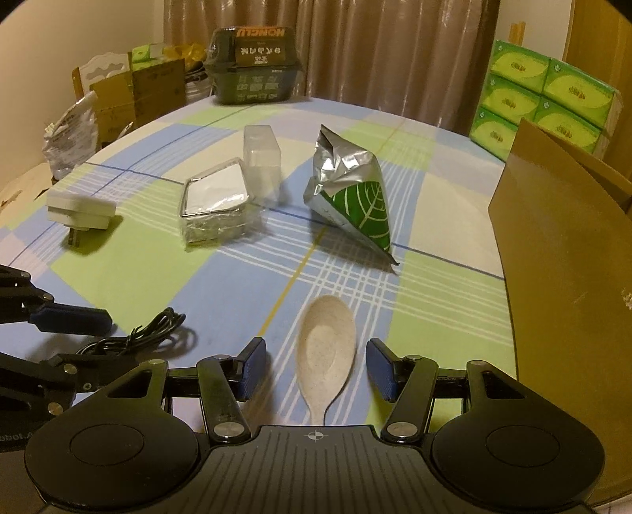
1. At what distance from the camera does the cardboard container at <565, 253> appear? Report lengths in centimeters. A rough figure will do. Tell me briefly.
Estimated at 14 cm.
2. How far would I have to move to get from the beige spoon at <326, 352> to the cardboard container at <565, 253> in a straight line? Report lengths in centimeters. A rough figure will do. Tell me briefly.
Around 16 cm.
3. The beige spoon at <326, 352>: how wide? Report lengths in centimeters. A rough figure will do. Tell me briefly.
I'd put it at 3 cm.
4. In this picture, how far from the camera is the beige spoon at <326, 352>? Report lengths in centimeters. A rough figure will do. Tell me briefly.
15 cm from the camera.
